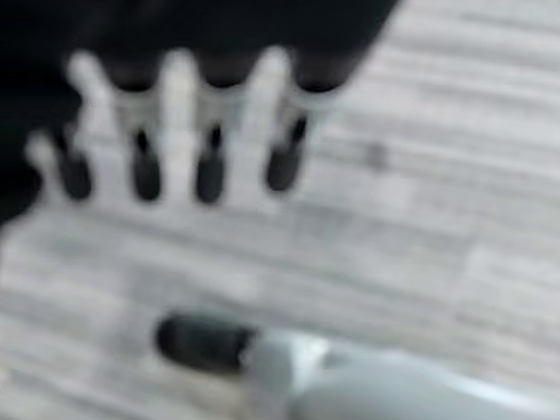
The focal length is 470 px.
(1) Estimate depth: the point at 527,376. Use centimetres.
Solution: 51.1 centimetres
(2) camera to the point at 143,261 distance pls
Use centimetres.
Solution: 55.2 centimetres
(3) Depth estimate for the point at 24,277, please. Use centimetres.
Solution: 55.0 centimetres
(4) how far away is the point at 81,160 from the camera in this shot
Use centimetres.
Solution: 15.1 centimetres
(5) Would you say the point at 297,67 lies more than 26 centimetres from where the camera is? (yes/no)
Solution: no
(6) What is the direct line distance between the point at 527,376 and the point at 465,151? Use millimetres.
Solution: 244 millimetres
